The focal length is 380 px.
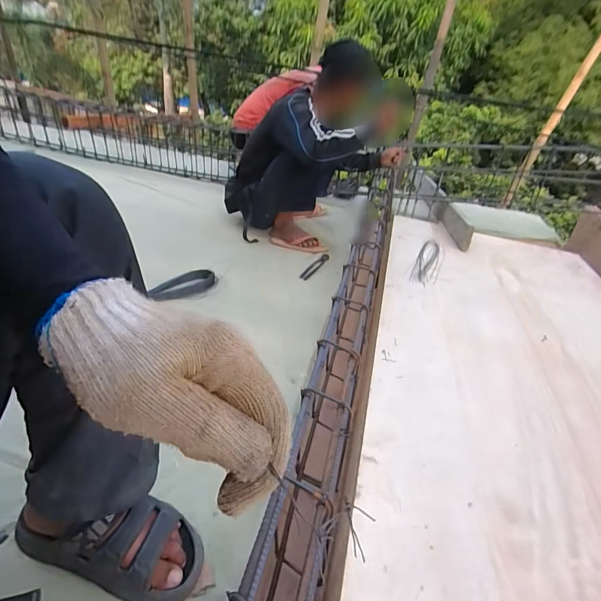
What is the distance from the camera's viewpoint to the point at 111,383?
0.18 meters

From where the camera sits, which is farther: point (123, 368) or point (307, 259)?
point (307, 259)

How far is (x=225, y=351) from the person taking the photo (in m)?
0.20

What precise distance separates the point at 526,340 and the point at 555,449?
444 millimetres

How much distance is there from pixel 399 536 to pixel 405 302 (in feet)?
2.60

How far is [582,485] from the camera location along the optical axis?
730 millimetres

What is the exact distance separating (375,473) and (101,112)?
268.0cm

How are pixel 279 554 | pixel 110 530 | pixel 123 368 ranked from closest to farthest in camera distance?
pixel 123 368, pixel 110 530, pixel 279 554

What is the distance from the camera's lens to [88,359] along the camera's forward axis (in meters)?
0.19

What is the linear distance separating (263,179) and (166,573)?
1.34 metres

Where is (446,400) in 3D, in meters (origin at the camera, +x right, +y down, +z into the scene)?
(0.342, 0.234, 0.886)

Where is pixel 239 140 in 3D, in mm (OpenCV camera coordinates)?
(-416, -1100, 2595)

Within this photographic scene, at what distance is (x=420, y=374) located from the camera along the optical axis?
95.8cm

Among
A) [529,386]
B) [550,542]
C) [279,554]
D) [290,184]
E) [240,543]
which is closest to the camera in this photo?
[240,543]

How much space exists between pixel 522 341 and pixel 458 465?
1.962ft

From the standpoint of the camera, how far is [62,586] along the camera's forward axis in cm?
48.0

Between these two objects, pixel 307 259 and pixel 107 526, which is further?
pixel 307 259

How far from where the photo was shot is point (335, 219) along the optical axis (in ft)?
6.46

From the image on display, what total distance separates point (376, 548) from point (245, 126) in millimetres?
2534

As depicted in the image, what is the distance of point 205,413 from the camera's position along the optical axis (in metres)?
0.18

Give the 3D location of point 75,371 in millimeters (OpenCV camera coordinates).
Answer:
(-111, 35, 187)

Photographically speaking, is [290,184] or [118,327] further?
[290,184]

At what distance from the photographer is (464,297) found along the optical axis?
4.553 ft
